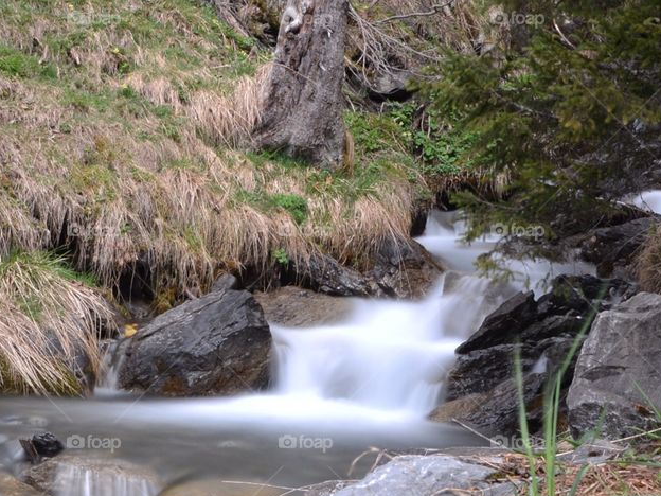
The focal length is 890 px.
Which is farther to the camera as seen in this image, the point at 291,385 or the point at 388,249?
the point at 388,249

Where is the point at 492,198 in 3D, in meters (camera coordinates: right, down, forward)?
(1.93, -0.59, 10.77)

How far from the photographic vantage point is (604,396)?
13.1 feet

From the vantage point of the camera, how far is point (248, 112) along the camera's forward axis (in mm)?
9819

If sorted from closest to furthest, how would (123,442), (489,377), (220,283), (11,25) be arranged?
(123,442) → (489,377) → (220,283) → (11,25)

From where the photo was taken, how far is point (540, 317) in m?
6.93

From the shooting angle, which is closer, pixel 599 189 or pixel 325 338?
pixel 599 189

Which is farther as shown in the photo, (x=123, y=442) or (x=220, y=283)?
(x=220, y=283)

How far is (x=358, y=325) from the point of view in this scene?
311 inches

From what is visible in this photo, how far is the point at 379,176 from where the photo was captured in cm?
983

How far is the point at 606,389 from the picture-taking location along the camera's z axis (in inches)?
161

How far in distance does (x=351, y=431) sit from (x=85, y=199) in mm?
3310

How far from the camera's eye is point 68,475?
187 inches

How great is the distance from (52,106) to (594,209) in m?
5.58

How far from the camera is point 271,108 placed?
32.3 feet

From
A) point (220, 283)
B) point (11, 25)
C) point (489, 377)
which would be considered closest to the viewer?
point (489, 377)

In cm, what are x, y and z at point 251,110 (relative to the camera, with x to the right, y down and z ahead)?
(-87, -152, 983)

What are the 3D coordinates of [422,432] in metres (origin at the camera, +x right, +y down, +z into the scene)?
(0.62, 1.26, 6.10)

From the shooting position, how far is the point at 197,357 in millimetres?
6706

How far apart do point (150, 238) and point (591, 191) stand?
382 cm

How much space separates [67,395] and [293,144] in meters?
4.33

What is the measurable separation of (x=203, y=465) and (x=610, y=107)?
3.13m

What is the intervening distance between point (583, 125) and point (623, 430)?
7.14 ft
